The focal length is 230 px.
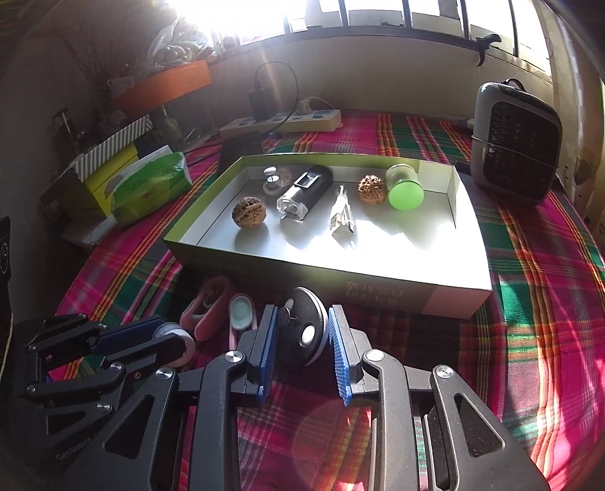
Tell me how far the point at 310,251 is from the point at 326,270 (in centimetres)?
5.8

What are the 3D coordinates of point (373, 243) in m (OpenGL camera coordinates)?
(0.057, 0.007, -0.176)

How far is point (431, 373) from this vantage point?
0.07 meters

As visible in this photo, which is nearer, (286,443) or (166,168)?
(286,443)

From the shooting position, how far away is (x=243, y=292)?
0.544 ft

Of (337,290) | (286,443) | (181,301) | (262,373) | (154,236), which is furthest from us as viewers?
(154,236)

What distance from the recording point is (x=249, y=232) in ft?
0.69

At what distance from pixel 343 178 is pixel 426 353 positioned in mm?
186

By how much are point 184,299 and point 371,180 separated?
0.19 metres

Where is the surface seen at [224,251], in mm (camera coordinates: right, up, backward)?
(-50, 1, -147)

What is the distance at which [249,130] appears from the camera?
0.41 m

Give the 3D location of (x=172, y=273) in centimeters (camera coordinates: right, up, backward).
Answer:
(-11.9, -1.9, -19.3)

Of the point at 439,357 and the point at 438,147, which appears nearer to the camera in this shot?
the point at 439,357

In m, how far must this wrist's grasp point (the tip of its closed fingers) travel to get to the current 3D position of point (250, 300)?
0.03

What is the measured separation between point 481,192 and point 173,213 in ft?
1.25

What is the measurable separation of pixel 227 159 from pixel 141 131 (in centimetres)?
24.1

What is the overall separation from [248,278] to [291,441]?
11.1 cm

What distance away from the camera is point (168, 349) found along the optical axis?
0.365 ft

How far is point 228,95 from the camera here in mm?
493

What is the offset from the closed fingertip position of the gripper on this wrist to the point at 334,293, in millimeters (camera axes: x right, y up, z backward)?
(20, 12, -11)

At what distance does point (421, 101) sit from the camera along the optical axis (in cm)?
38.2

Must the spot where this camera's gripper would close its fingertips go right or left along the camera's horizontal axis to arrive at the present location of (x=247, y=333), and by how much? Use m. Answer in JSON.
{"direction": "left", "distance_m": 0.024}

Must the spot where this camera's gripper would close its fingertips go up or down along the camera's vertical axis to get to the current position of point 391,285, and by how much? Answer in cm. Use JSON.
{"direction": "up", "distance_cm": 1.9}

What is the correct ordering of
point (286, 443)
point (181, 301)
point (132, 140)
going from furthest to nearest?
point (132, 140) > point (181, 301) > point (286, 443)

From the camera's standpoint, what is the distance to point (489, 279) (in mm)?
98

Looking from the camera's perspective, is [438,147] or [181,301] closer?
[181,301]

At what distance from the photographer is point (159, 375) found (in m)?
0.06
